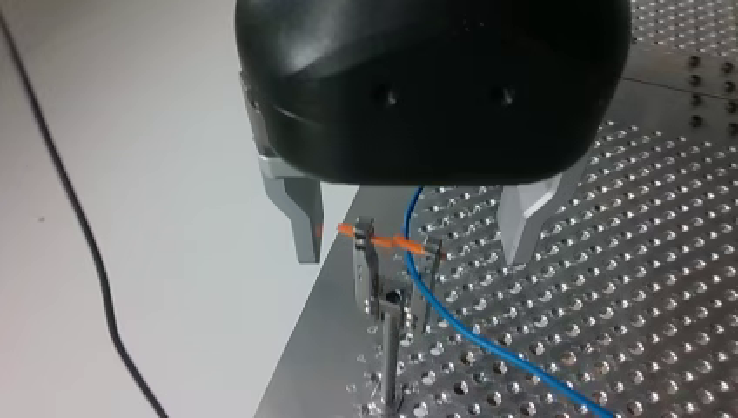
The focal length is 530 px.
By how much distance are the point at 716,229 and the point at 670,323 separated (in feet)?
0.319

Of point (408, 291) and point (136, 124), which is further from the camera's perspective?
point (136, 124)

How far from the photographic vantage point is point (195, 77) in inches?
20.59

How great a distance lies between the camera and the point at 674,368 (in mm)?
328

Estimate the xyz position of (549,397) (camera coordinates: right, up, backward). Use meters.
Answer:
(0.104, -0.103, -0.318)

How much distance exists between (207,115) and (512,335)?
0.328 meters

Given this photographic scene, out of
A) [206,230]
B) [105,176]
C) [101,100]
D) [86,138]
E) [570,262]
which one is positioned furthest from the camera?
[101,100]

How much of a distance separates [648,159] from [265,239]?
1.038 ft

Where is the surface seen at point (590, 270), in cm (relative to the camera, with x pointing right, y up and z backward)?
(15.2, -3.2, -37.3)

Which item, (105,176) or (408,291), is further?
(105,176)

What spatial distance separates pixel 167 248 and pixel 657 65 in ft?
1.554

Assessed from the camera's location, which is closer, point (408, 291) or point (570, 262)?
point (408, 291)

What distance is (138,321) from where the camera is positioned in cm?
36.1

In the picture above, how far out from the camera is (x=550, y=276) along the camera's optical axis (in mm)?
373

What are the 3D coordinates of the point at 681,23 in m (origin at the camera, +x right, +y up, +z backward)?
(0.321, 0.212, -0.556)

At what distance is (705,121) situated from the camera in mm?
465

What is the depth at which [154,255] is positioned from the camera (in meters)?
0.387

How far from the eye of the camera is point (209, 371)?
1.113 ft

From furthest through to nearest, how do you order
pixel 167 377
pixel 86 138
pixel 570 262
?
pixel 86 138, pixel 570 262, pixel 167 377

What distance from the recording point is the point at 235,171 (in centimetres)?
44.0

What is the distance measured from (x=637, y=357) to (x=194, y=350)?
0.929 ft

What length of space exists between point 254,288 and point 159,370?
0.079 meters

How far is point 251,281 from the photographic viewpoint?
0.373m
